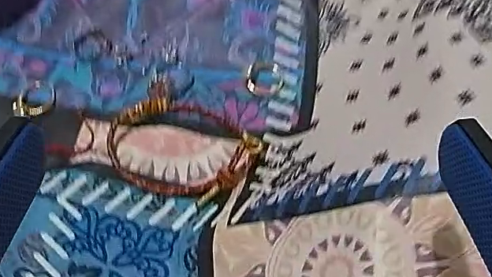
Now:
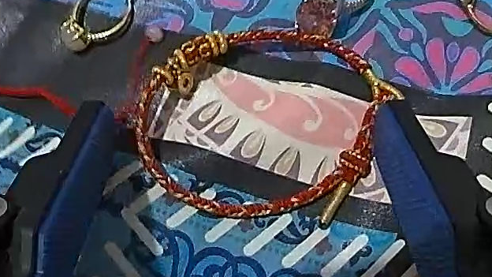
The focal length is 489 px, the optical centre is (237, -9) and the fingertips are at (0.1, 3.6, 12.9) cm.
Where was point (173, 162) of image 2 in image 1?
[84, 171]
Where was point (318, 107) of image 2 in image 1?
[162, 137]
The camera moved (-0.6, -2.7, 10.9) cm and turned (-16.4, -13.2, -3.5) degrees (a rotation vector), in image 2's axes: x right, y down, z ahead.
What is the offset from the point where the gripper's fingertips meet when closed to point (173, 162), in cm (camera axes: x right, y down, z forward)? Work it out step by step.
Same point in image 1: (84, 171)
Lens distortion: too large to triangulate
Depth ~ 11.9 cm
Right of the camera ~ -1.6 cm
Down from the camera ~ 4.4 cm
From the fingertips = (right, down, depth) - fingertips = (-1.6, 4.4, 11.9) - (0.1, 3.6, 12.9) = (-1.7, 0.8, -1.0) cm
Between the fingers? yes
